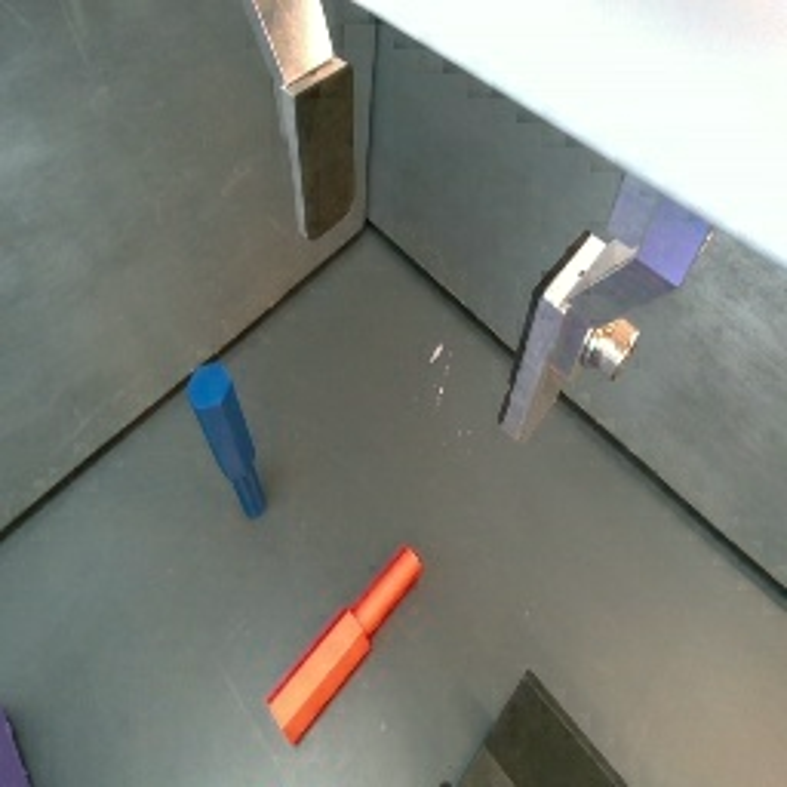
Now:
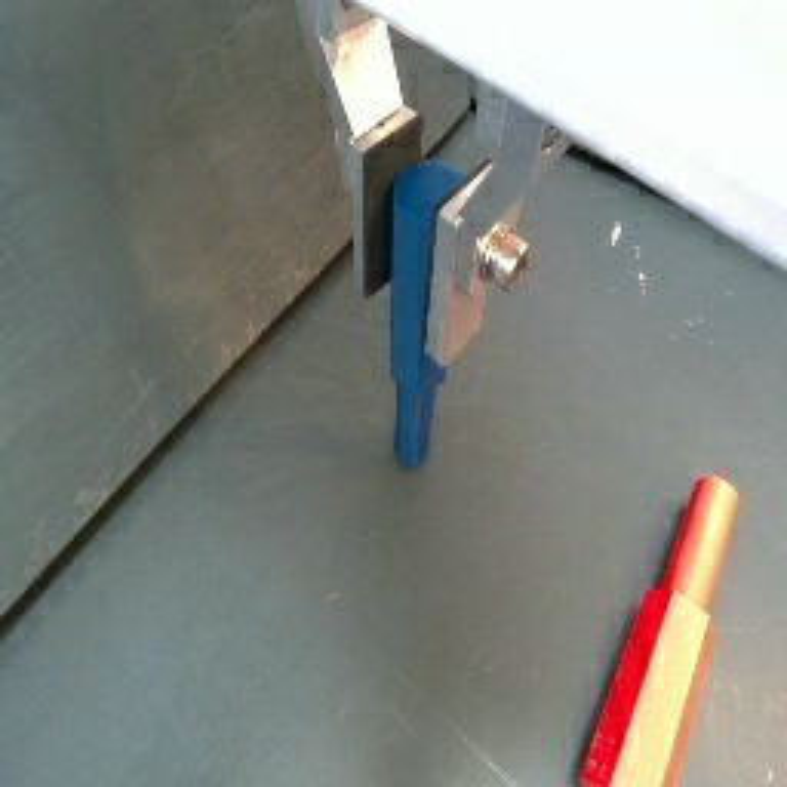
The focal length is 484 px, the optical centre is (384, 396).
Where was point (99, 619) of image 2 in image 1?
[39, 557]
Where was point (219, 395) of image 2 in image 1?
[136, 427]
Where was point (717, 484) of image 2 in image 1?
[409, 555]
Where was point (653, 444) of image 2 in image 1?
[398, 517]
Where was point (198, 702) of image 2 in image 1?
[83, 615]
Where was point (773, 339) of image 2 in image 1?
[513, 457]
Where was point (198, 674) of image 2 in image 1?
[86, 600]
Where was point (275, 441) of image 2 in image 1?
[162, 466]
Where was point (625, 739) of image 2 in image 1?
[287, 684]
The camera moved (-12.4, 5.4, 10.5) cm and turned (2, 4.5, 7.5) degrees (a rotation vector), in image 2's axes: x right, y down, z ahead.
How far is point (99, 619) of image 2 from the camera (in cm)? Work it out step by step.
Match in image 1: (39, 557)
Lens distortion: small, but non-square pixels can throw off triangulation
Estimated depth ≈ 17.8 cm
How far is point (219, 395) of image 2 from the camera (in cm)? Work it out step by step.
Match in image 1: (136, 427)
Lens distortion: small
Without the rotation = (136, 427) rotated by (-2, -4.5, -7.5) degrees = (93, 482)
Shift in x = 93 - 219 = -126 px
Pixels from centre = 93 - 384 = -291 px
Depth = (focal length · move right - pixels from centre · move ahead) / shift = (484 · (-12.4) - (-291) · 10.5) / (-126) = (-6001.6 - (-3055.5)) / (-126) = -2946.1 / (-126) = 23.4 cm
